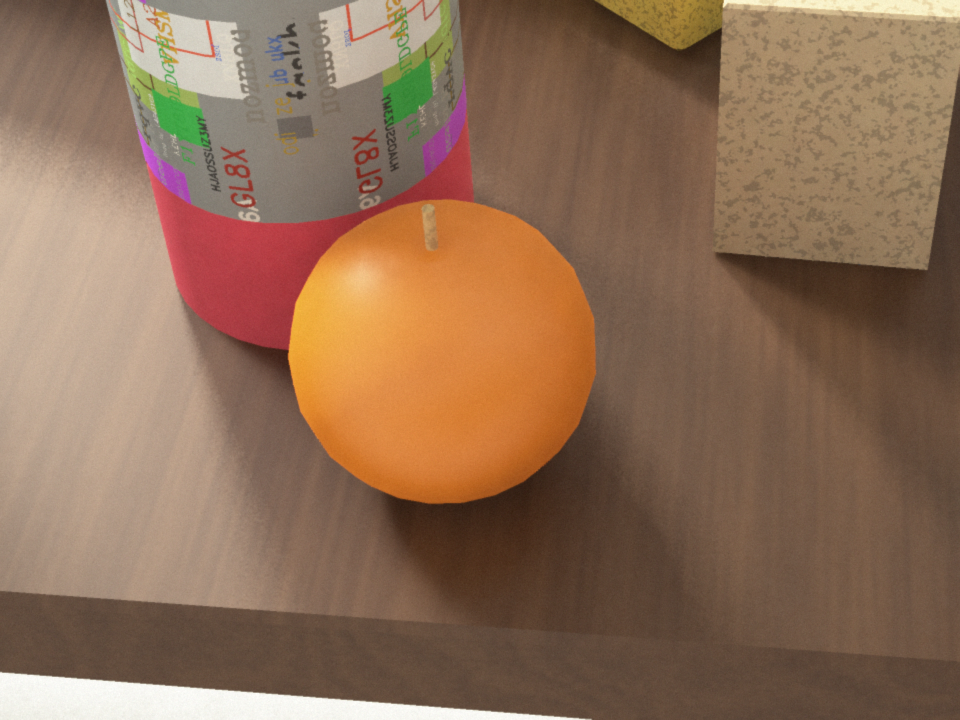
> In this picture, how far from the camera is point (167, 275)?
17.9 inches
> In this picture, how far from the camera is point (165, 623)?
15.3 inches
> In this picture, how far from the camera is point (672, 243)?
17.8 inches
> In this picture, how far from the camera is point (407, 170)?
16.0 inches
